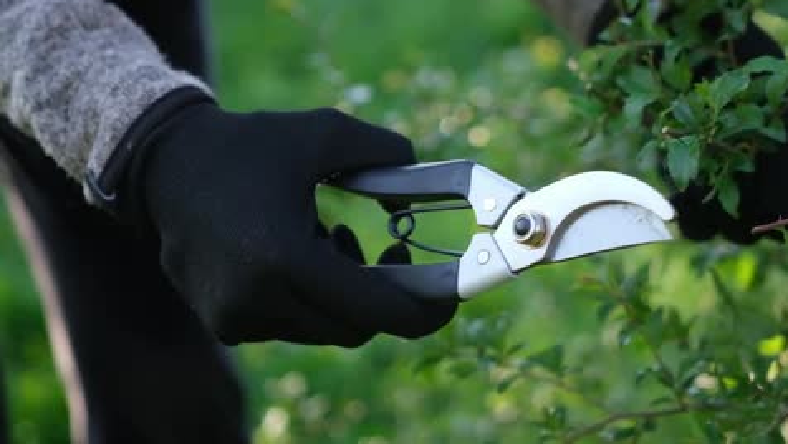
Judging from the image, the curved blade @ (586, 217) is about 0.070 m long.
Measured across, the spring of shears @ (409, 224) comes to 0.017 m.
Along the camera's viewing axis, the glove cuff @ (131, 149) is 0.910 m out.
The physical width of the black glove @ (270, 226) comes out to 0.102 m.
